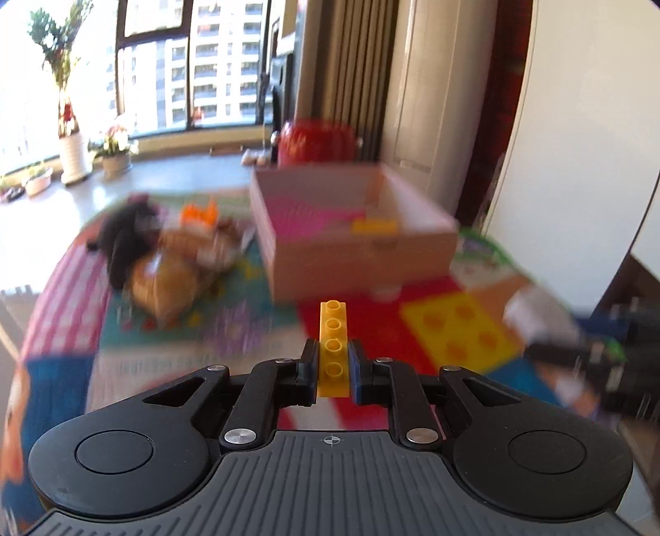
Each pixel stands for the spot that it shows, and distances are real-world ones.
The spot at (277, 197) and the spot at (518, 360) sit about 14.2 inches from each other.
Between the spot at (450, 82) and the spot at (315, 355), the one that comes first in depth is the spot at (315, 355).
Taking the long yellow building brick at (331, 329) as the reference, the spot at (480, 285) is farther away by 8.7 inches.
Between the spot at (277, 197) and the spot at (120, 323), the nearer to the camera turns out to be the spot at (120, 323).
